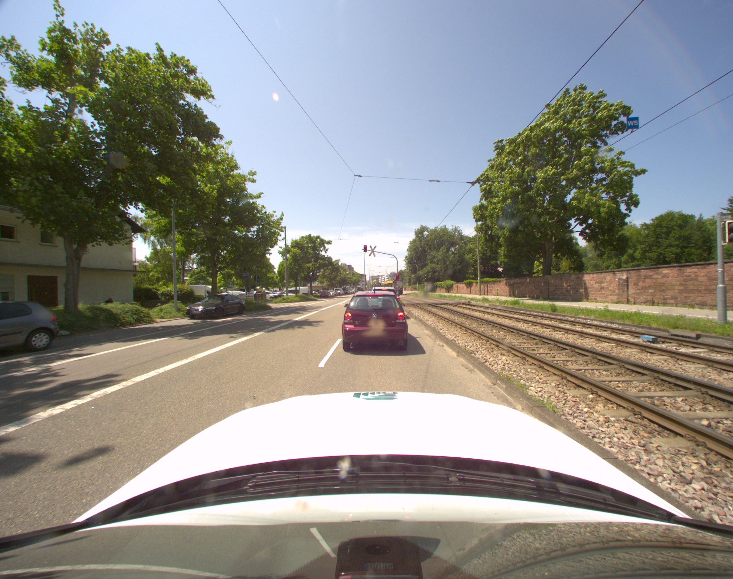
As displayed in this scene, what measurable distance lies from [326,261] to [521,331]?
4695 centimetres

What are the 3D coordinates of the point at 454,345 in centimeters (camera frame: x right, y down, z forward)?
(205, 142, 683)

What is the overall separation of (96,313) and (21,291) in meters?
8.18

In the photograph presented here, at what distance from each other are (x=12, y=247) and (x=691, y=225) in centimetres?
9307

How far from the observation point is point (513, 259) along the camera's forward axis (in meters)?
27.3

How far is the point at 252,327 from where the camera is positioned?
11.3m

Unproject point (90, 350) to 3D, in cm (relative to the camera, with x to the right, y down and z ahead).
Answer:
(-804, 177, 784)

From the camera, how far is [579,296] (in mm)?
19768

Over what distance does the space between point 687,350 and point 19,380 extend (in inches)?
545

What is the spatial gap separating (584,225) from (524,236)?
607cm

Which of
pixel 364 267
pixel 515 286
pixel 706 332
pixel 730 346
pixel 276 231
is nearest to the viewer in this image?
pixel 730 346

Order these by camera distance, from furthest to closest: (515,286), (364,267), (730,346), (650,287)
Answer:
(364,267) → (515,286) → (650,287) → (730,346)

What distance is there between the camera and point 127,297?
21057 mm

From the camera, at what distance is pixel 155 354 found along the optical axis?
669 centimetres

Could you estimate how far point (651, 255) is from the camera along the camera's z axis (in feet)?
192

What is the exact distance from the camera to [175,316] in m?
16.5

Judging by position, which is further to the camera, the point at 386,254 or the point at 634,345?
the point at 386,254

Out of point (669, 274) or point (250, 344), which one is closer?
point (250, 344)

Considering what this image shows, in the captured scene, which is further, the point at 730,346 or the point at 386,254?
the point at 386,254

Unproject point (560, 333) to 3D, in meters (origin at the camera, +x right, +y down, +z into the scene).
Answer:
(6.05, 1.45, 8.80)

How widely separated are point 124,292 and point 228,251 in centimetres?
837

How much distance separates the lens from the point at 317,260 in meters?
53.4

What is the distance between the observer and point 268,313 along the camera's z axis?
64.0 feet
